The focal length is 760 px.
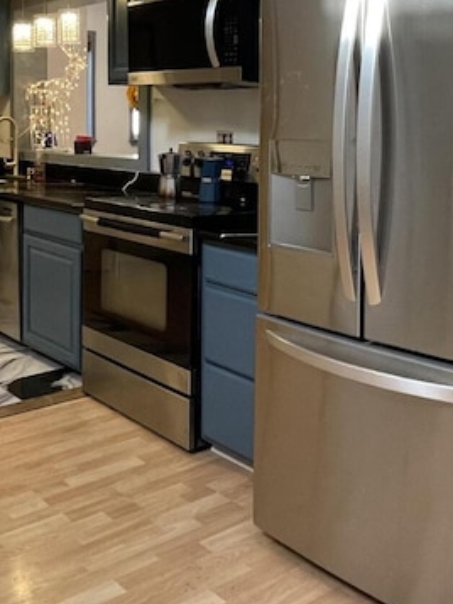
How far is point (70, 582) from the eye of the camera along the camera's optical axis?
224cm

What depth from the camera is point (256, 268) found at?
8.72ft

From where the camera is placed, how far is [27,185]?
447 centimetres

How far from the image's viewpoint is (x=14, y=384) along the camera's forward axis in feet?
11.8

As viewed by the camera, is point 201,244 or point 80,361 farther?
point 80,361

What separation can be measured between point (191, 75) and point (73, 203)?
872mm

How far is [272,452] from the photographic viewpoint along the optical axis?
241 centimetres

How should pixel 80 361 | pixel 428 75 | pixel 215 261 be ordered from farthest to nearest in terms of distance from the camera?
pixel 80 361
pixel 215 261
pixel 428 75

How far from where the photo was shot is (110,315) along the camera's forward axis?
130 inches

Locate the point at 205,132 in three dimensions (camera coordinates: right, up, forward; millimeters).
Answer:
(-96, 815, 3608)

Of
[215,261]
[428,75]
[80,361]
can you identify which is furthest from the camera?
[80,361]

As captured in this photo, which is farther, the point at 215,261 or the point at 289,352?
the point at 215,261

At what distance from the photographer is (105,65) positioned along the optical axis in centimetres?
423

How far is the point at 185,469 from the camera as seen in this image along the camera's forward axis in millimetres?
2923

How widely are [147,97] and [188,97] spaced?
0.25 meters

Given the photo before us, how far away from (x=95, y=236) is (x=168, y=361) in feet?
2.14

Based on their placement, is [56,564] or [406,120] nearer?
[406,120]

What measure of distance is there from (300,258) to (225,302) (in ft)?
2.12

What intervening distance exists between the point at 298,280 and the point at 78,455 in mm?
1235

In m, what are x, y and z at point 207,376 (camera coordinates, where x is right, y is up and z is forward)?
(-0.08, -0.26, 2.95)

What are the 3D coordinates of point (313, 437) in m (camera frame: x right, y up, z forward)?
(0.23, -0.36, 2.29)

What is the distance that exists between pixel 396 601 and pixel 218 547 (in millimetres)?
521

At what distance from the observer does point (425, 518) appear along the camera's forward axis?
82.2 inches
